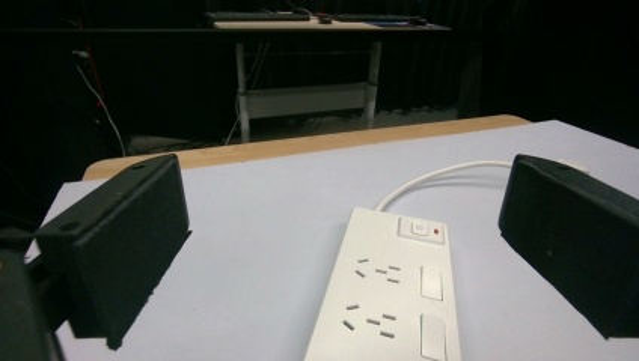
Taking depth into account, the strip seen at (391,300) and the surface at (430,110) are 107.8 inches apart.
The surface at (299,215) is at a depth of 13.3 inches.
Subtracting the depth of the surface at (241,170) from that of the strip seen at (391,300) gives -7.7 inches.
